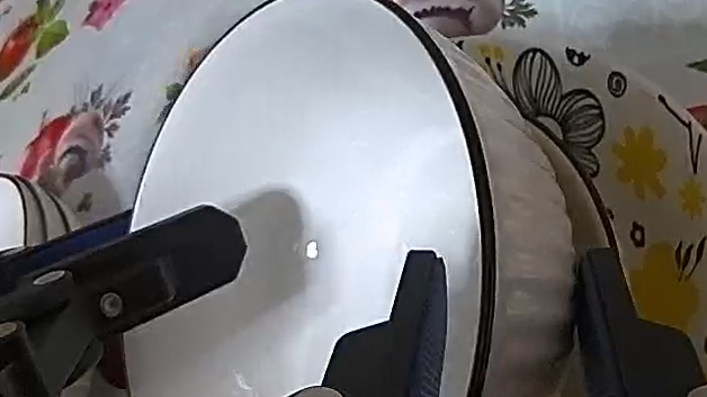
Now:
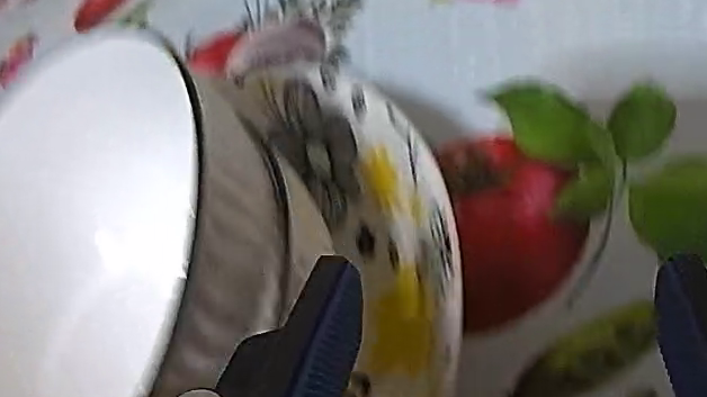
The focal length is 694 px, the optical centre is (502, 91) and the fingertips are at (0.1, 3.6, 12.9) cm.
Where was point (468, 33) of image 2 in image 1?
out of view
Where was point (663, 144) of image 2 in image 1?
out of view
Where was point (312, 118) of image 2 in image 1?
[548, 91]
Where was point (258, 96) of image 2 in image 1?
[482, 64]
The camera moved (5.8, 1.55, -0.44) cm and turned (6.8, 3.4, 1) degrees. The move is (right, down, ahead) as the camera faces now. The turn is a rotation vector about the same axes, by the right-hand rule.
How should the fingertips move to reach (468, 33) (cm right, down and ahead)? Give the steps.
Same point in image 1: out of view, so can't triangulate
Depth by eye ~ 25.8 cm
Right of the camera = (x - centre x) * depth / focal length = (468 - 502) * 25.8 / 694 = -1.3 cm
Down from the camera = (y - centre y) * depth / focal length = (33 - 91) * 25.8 / 694 = -2.2 cm
Offset = (right, down, depth) - fingertips = (-1.3, -2.2, 25.8) - (0.1, 3.6, 12.9) = (-1.4, -5.8, 12.9) cm
Between the fingers? no
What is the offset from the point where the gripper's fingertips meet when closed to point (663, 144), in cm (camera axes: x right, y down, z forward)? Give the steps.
Same point in image 1: out of view, so can't triangulate
Depth by eye ~ 19.8 cm
Right of the camera = (x - centre x) * depth / focal length = (663 - 502) * 19.8 / 694 = 4.6 cm
Down from the camera = (y - centre y) * depth / focal length = (144 - 91) * 19.8 / 694 = 1.5 cm
Offset = (right, down, depth) - fingertips = (4.6, 1.5, 19.8) - (0.1, 3.6, 12.9) = (4.5, -2.1, 6.9) cm
Between the fingers? no
